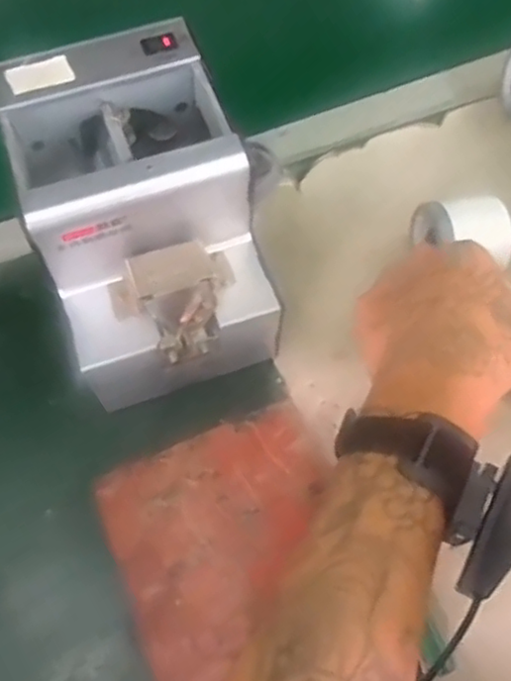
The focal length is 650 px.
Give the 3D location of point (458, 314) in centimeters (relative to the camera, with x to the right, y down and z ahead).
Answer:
(10.6, -1.4, 34.5)

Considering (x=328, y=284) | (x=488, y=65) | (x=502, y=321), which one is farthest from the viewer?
(x=488, y=65)

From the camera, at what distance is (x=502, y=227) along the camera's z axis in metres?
0.44

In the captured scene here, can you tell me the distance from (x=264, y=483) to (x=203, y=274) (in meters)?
0.12

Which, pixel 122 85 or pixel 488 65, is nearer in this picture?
pixel 122 85

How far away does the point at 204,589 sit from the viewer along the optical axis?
0.35 metres

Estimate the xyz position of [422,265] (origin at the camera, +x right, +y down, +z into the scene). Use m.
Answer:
(0.094, -0.042, 0.371)

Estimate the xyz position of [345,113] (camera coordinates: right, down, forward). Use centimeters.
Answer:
(7.4, -18.7, 53.4)

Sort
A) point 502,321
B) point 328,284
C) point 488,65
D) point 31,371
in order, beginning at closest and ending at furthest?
point 502,321 < point 31,371 < point 328,284 < point 488,65

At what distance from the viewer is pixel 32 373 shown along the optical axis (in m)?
0.43

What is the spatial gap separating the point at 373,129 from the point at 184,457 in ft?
1.04

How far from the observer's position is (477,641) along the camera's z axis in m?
0.37

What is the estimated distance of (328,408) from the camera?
436mm

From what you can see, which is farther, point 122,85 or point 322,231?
point 322,231

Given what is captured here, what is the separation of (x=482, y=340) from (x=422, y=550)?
4.44 inches

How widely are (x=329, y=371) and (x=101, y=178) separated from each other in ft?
0.67

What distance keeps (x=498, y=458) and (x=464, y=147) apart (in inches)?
9.82

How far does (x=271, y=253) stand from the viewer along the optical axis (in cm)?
48.3

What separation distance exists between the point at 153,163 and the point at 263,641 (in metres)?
0.23

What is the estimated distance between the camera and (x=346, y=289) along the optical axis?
0.47m

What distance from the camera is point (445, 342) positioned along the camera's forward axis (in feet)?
1.12

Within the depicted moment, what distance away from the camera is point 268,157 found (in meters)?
0.51
